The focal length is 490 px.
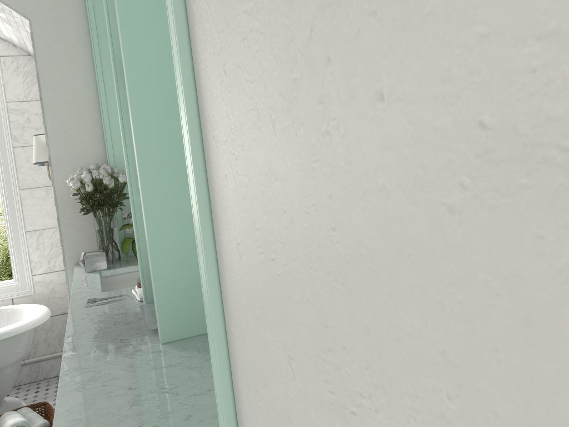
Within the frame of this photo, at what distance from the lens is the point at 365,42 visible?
307 millimetres

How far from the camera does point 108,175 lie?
2.99 m

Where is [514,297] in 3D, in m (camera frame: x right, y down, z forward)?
(0.10, 0.05, 0.22)

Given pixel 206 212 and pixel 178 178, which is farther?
pixel 178 178

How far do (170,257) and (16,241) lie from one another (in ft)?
10.9

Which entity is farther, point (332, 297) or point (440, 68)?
point (332, 297)

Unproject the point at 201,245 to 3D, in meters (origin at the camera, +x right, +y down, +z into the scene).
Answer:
(-0.13, 0.08, 0.76)

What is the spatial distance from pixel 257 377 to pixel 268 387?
0.14ft

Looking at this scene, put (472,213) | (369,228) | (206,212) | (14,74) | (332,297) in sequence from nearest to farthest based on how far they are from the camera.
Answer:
1. (472,213)
2. (369,228)
3. (332,297)
4. (206,212)
5. (14,74)

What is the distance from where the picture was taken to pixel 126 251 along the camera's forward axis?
3.28m

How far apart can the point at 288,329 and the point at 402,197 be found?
26 cm

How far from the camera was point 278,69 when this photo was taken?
44cm

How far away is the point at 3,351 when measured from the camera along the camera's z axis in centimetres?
336

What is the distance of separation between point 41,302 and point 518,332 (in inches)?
186

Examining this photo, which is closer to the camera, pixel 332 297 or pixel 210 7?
pixel 332 297

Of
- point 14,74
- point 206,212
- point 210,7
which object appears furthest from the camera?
point 14,74

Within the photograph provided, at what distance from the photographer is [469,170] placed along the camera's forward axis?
0.24 metres

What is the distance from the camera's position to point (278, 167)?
0.47 m

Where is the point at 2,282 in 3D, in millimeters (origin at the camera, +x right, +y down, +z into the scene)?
(-2412, 769, 4212)

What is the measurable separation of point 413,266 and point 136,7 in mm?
1443

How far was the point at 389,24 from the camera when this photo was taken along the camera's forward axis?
0.93 ft

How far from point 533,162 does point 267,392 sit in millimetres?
491

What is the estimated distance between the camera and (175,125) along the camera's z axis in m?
1.54
